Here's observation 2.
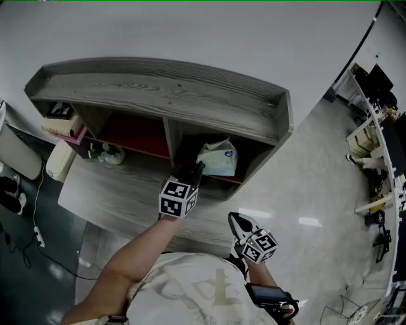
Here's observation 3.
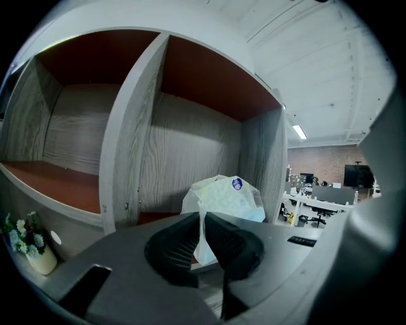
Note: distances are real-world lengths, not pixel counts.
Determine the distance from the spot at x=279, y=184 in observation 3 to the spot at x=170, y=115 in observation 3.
Roughly 27 centimetres.

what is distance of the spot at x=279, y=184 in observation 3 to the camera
16 centimetres.

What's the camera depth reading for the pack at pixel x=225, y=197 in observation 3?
Roughly 13 centimetres from the viewpoint.

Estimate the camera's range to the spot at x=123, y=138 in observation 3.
Close to 6 centimetres.

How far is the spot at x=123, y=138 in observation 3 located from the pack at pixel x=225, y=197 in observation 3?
Somewhere around 14 centimetres.

